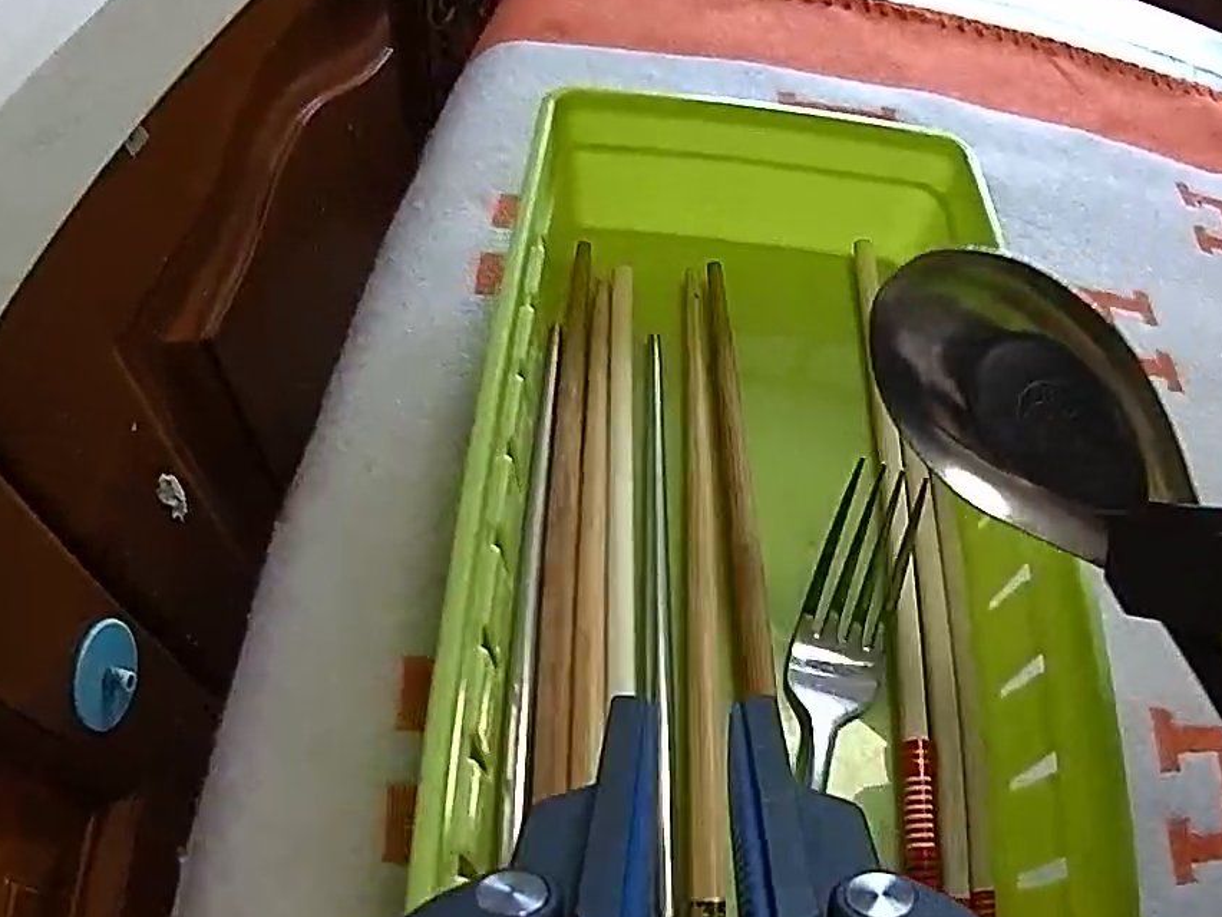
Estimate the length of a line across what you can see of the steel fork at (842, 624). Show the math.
True size ~ 2.0 cm
Edges: (801, 614), (886, 635)
Size in the image = sqrt((886 - 801)**2 + (635 - 614)**2) = 88 px
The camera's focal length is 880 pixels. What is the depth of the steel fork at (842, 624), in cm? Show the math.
Depth = focal length * true size / size in the image = 880 * 2.0 / 88 = 20.0 cm
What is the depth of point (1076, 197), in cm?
29.3
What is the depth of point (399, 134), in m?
0.432
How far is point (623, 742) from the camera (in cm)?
10.8
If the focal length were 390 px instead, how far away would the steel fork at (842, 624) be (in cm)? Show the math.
Depth = focal length * true size / size in the image = 390 * 2.0 / 88 = 8.9 cm
